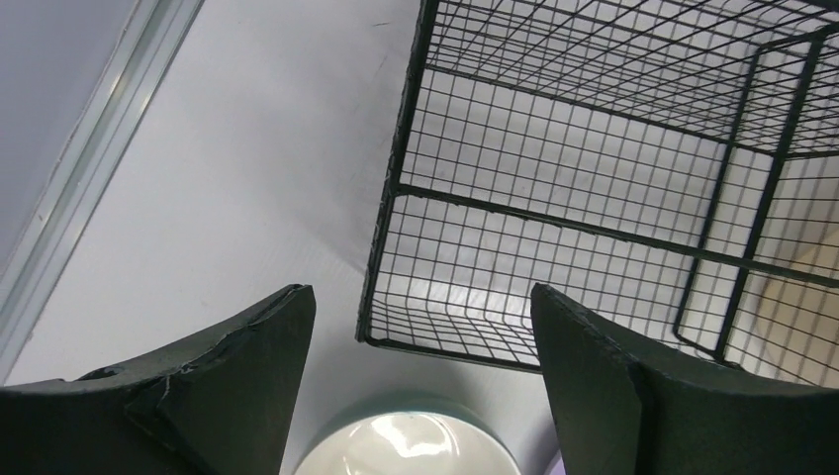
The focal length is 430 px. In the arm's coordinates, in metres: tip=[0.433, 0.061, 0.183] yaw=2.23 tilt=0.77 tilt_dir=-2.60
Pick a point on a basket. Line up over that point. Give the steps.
Basket: pixel (612, 170)
Going straight down, the gripper lands at: (399, 240)
Offset right in the picture: about 0.162 m
Offset up in the picture: about 0.052 m
Picture right, in the arm's axes = (cos(yaw), sin(yaw)) = (cos(2.23), sin(2.23)) = (-0.612, 0.790)
Picture up, in the arm's axes = (-sin(yaw), cos(yaw)) = (-0.790, -0.612)
Move = offset right * picture right + offset up * picture up = 0.162 * (-0.612, 0.790) + 0.052 * (-0.790, -0.612) = (-0.140, 0.096) m
Target = tip + move = (0.433, 0.061) + (-0.140, 0.096) = (0.293, 0.157) m
Distance to move = sqrt((-0.140)^2 + 0.096^2) = 0.170 m
Lined up already (within 0.02 m)? 0.170 >= 0.02, so no
